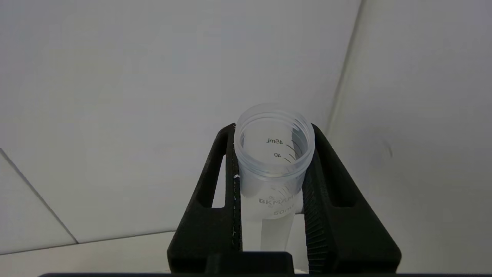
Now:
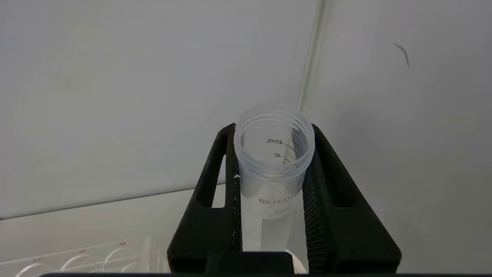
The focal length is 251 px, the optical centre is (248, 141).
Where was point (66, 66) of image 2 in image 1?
[163, 139]
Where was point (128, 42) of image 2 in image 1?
[206, 124]
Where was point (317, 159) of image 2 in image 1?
on the gripper
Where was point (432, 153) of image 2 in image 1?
[410, 214]
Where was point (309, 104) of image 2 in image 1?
hidden
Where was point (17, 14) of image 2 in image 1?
[145, 112]
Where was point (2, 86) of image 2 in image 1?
[119, 151]
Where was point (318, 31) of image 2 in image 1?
[335, 115]
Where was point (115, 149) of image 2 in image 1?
[178, 192]
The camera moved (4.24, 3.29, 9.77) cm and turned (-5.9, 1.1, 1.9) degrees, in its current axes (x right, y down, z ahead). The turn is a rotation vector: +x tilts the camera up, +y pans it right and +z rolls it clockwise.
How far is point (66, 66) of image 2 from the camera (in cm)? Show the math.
Same point in image 1: (163, 139)
Lens distortion: small
Corrected for the turn = (163, 139) rotated by (5.9, -1.1, -1.9) degrees = (157, 116)
Disparity in x = 157 - 66 = 91 px
Pixels from centre = 157 - 248 = -91 px
Depth = (focal length * move right - pixels from centre * move ahead) / disparity = (251 * 4.24 - (-91) * 9.77) / 91 = (1064.24 - (-889.07)) / 91 = 1953.31 / 91 = 21.5 cm
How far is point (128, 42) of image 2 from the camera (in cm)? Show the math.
Same point in image 1: (206, 124)
Lens distortion: small
Corrected for the turn = (206, 124) rotated by (5.9, -1.1, -1.9) degrees = (200, 99)
Disparity in x = 200 - 128 = 72 px
Pixels from centre = 200 - 248 = -48 px
Depth = (focal length * move right - pixels from centre * move ahead) / disparity = (251 * 4.24 - (-48) * 9.77) / 72 = (1064.24 - (-468.96)) / 72 = 1533.2 / 72 = 21.3 cm
